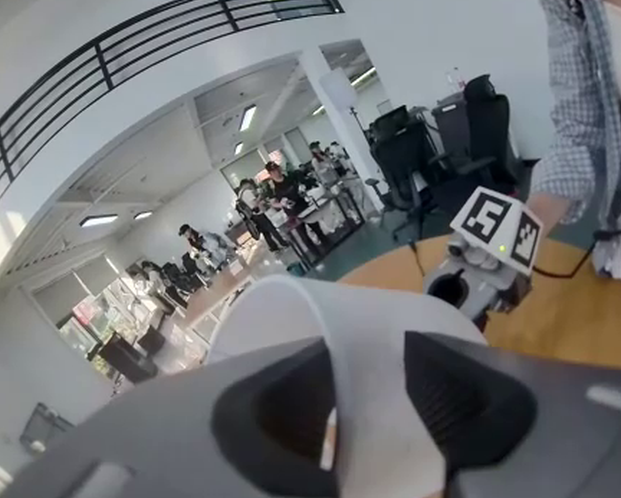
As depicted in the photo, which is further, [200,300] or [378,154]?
[200,300]

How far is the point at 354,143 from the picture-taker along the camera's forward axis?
2240 mm

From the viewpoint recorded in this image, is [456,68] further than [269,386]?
Yes

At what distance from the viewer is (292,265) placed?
2.920 m

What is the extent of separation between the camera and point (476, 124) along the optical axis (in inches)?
41.13

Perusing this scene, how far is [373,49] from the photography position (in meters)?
2.008

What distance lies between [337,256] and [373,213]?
831mm

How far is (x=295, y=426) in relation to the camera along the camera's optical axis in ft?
0.267

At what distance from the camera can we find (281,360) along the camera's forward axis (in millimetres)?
88

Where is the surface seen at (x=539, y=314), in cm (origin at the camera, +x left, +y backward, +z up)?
(-41.5, -25.8, -13.8)

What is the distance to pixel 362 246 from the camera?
233.9cm

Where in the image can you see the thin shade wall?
(361, 439)

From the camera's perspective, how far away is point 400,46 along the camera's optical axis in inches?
66.16

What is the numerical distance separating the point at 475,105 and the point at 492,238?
58.96 inches

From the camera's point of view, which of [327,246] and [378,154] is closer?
[378,154]

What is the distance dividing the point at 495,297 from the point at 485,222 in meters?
0.082

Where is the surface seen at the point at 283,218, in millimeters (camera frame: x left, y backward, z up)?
(365, -2957, 414)

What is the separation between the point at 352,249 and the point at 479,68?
229.7 centimetres
